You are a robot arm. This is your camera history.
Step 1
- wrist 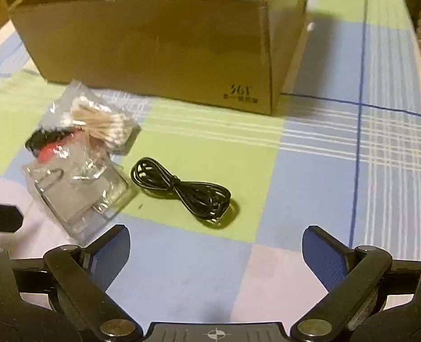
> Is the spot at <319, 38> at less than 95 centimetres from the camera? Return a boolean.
true
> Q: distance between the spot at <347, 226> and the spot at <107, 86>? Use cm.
~31.3 centimetres
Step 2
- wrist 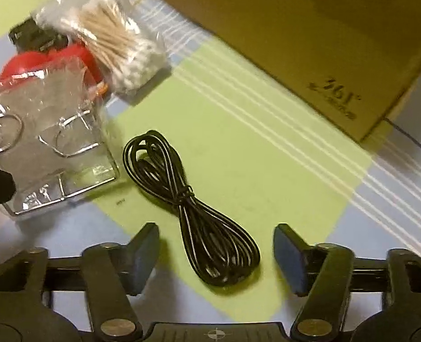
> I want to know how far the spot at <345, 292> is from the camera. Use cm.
~7.1 centimetres
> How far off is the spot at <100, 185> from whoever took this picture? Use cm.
~18.4 centimetres
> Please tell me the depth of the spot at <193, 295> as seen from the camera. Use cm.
~16.7 centimetres
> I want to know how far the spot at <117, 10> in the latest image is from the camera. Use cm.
~20.7 centimetres
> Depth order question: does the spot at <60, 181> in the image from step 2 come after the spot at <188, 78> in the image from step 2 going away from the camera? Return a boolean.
false
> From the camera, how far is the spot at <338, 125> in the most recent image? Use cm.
~21.5 centimetres
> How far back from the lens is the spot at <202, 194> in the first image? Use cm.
~27.1 centimetres
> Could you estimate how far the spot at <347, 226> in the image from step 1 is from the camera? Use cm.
~25.1 centimetres
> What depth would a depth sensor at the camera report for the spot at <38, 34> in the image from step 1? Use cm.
~35.1 centimetres
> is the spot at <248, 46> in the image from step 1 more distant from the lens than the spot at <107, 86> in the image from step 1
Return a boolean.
false
